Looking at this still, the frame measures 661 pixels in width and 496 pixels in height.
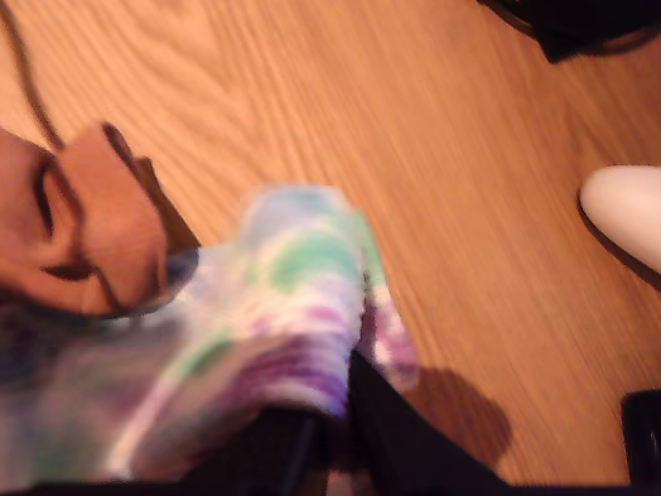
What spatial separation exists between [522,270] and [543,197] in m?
0.037

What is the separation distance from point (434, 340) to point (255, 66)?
0.135 meters

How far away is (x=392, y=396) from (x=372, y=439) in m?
0.015

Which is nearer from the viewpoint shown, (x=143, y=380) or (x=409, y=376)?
(x=143, y=380)

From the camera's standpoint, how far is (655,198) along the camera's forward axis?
24.3cm

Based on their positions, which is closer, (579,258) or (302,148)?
(302,148)

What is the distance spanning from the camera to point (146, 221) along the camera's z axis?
174 millimetres

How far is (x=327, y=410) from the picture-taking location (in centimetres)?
10.2

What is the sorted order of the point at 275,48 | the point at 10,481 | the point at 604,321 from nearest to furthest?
the point at 10,481, the point at 275,48, the point at 604,321

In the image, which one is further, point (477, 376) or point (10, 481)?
point (477, 376)

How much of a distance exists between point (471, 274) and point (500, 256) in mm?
17

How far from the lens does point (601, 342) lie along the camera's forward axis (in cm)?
26.2

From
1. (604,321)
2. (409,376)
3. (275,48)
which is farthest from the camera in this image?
(604,321)

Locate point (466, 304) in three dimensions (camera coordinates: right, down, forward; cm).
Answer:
(5.8, 2.4, 24.5)

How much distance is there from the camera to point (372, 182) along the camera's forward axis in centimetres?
24.2

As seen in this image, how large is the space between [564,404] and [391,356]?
9.2 centimetres

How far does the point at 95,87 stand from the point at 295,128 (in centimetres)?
7.7

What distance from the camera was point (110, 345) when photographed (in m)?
0.195

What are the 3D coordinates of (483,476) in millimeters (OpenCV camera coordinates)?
(21, 31, 78)

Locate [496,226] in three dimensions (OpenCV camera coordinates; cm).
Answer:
(7.4, -1.0, 25.6)

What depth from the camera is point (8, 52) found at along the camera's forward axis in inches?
8.18

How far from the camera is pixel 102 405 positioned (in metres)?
0.189

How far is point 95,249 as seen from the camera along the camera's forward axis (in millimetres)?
169
